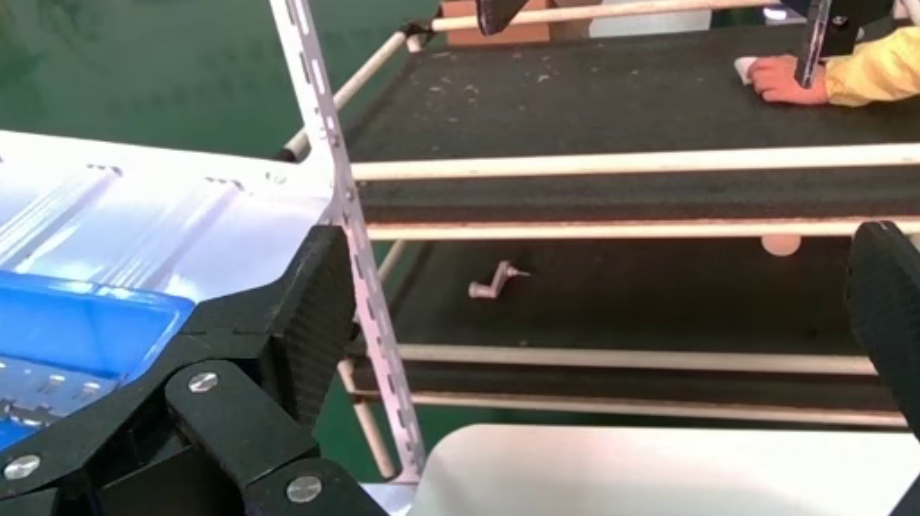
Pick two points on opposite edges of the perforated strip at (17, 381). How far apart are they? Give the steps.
Actual size ≈ 4.0 cm
Edges: (10, 422), (22, 359)
Size in the image = sqrt((22 - 10)^2 + (422 - 359)^2) = 64 px
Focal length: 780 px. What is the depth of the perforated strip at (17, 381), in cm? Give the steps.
Depth = focal length * actual size / size in the image = 780 * 4.0 / 64 = 48.8 cm
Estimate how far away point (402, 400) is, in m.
0.814
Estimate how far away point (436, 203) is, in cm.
124.0
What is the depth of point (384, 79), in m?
2.599
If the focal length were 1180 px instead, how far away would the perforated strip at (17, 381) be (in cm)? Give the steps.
Depth = focal length * actual size / size in the image = 1180 * 4.0 / 64 = 73.8 cm
